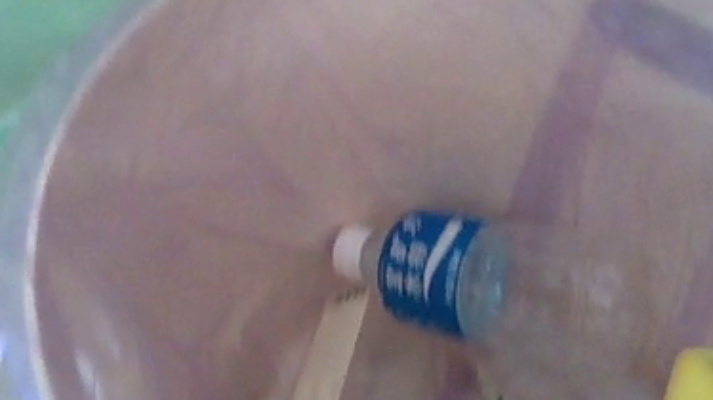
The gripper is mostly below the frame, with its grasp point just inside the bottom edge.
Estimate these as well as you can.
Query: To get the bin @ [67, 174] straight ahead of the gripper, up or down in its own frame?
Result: Down.
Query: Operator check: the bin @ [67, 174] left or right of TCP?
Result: Left.
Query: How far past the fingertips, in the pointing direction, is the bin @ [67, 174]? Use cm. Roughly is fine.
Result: 13 cm.
